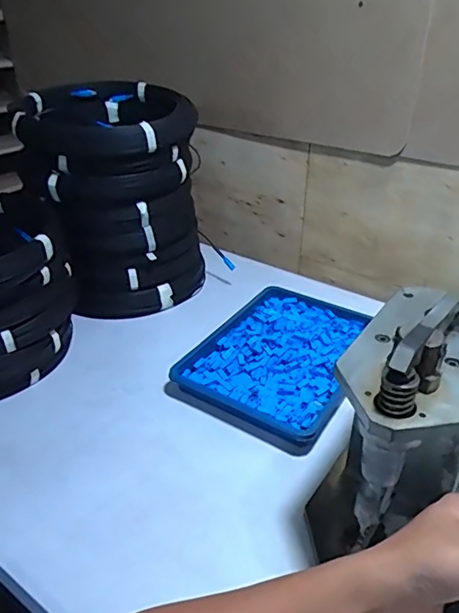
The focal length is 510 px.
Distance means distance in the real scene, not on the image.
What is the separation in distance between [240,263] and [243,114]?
0.315m

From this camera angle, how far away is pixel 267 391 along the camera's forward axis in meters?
0.761

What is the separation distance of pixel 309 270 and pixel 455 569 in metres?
0.889

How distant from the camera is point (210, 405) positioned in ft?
2.420

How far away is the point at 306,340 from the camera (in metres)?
0.844

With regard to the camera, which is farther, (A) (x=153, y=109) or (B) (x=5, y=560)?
(A) (x=153, y=109)

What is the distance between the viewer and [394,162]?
0.991m

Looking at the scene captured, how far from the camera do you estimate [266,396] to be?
2.456 feet

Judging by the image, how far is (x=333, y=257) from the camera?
1.145m

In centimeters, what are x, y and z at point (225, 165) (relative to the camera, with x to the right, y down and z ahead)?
(-1.0, -33.1, 120.4)

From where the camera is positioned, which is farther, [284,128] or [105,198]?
[284,128]

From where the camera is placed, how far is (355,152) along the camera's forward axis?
3.359 feet

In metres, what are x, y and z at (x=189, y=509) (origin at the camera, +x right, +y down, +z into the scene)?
(-0.047, 0.238, 0.597)

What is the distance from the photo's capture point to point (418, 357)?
42.8 cm

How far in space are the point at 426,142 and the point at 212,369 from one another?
0.570m

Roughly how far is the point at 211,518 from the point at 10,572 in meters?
0.218

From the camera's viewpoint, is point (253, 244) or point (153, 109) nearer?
point (153, 109)

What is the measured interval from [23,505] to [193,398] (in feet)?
0.860

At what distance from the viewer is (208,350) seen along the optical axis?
823mm

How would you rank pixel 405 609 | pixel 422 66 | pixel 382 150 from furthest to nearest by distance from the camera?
1. pixel 382 150
2. pixel 422 66
3. pixel 405 609

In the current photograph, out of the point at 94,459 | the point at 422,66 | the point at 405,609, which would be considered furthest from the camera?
the point at 422,66

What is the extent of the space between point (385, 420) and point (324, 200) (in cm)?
76.3

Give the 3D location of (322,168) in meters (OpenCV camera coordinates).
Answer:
(0.196, -0.289, 1.072)
